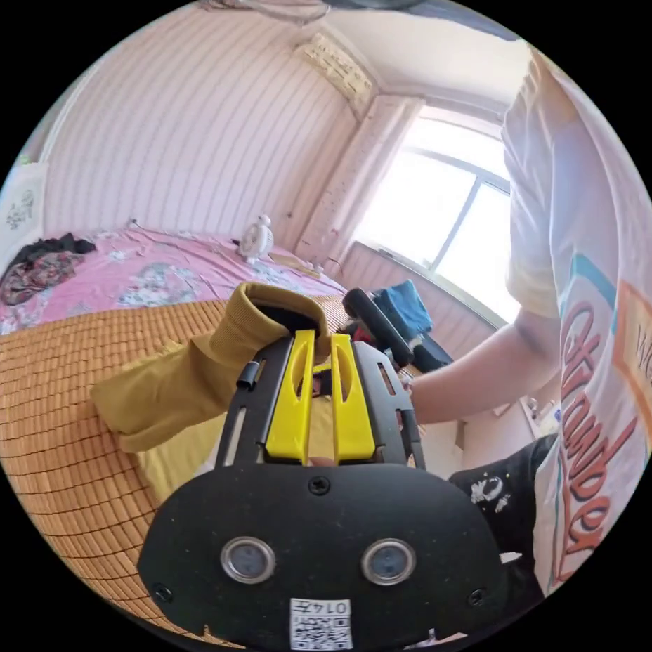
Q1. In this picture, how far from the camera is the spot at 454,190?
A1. 1.49 m.

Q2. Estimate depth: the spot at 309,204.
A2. 2.07 m.

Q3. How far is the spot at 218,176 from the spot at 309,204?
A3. 1.12 m.

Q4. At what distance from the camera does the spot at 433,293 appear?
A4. 1.68 m.

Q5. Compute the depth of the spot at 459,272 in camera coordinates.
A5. 1.63 m.

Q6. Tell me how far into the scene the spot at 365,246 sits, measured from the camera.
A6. 2.00 m.

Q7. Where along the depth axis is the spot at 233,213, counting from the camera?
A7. 1.56 m.

